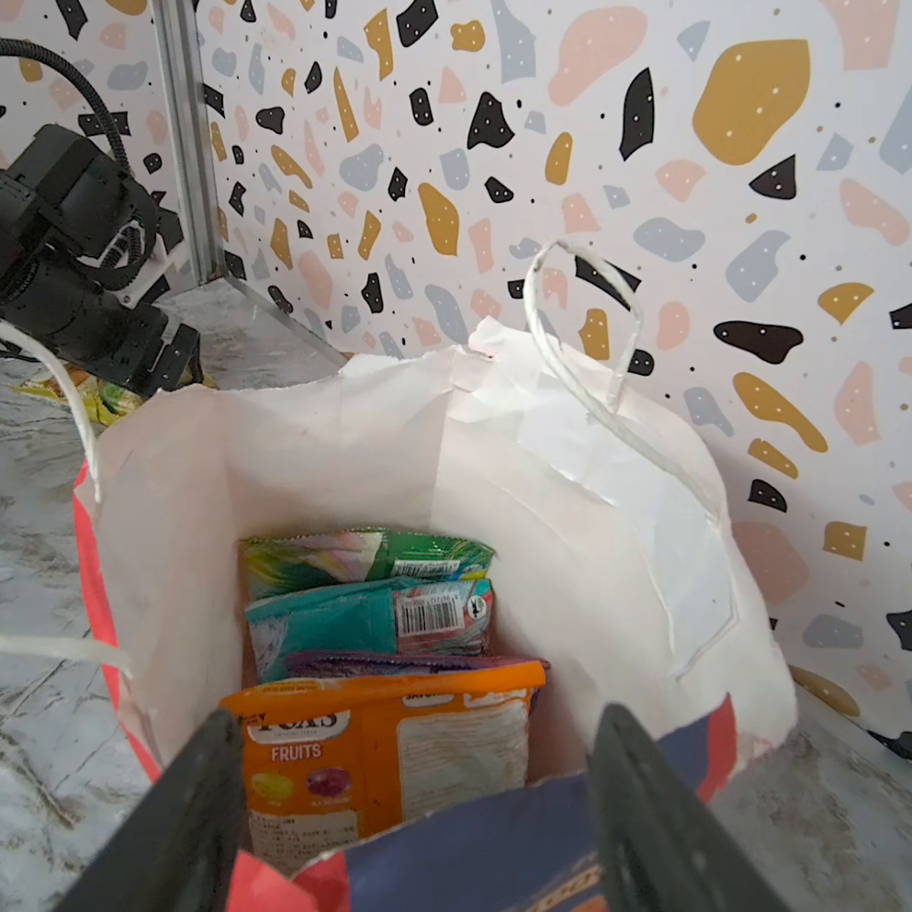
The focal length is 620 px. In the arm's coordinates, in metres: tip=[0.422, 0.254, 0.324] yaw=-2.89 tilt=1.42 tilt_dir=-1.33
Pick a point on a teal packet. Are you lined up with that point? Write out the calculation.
Teal packet: pixel (405, 614)
Where the gripper would land if it went straight down: (399, 873)
Offset right in the picture ≈ 0.008 m
Offset up in the picture ≈ 0.154 m
Picture right, in the arm's axes = (cos(yaw), sin(yaw)) = (cos(-2.89), sin(-2.89)) = (-0.969, -0.249)
Picture up, in the arm's axes = (-sin(yaw), cos(yaw)) = (0.249, -0.969)
Move = offset right × picture right + offset up × picture up = 0.008 × (-0.969, -0.249) + 0.154 × (0.249, -0.969) = (0.031, -0.151) m
Goal = tip + move = (0.422, 0.254) + (0.031, -0.151) = (0.453, 0.103) m
Distance to move = √(0.031² + (-0.151)²) = 0.154 m
Lined up (within 0.02 m)? 0.154 ≥ 0.02, so no
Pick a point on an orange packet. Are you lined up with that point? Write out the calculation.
Orange packet: pixel (362, 752)
Where the gripper would land if it went straight down: (399, 873)
Offset right in the picture ≈ -0.010 m
Offset up in the picture ≈ 0.079 m
Picture right, in the arm's axes = (cos(yaw), sin(yaw)) = (cos(-2.89), sin(-2.89)) = (-0.969, -0.249)
Picture up, in the arm's axes = (-sin(yaw), cos(yaw)) = (0.249, -0.969)
Move = offset right × picture right + offset up × picture up = -0.010 × (-0.969, -0.249) + 0.079 × (0.249, -0.969) = (0.029, -0.074) m
Goal = tip + move = (0.422, 0.254) + (0.029, -0.074) = (0.451, 0.180) m
Distance to move = √(0.029² + (-0.074)²) = 0.079 m
Lined up (within 0.02 m)? 0.079 ≥ 0.02, so no
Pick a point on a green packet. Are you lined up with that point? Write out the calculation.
Green packet: pixel (288, 565)
Where the gripper would land if it went straight down: (399, 873)
Offset right in the picture ≈ -0.055 m
Offset up in the picture ≈ 0.166 m
Picture right, in the arm's axes = (cos(yaw), sin(yaw)) = (cos(-2.89), sin(-2.89)) = (-0.969, -0.249)
Picture up, in the arm's axes = (-sin(yaw), cos(yaw)) = (0.249, -0.969)
Move = offset right × picture right + offset up × picture up = -0.055 × (-0.969, -0.249) + 0.166 × (0.249, -0.969) = (0.095, -0.147) m
Goal = tip + move = (0.422, 0.254) + (0.095, -0.147) = (0.517, 0.107) m
Distance to move = √(0.095² + (-0.147)²) = 0.175 m
Lined up (within 0.02 m)? 0.175 ≥ 0.02, so no
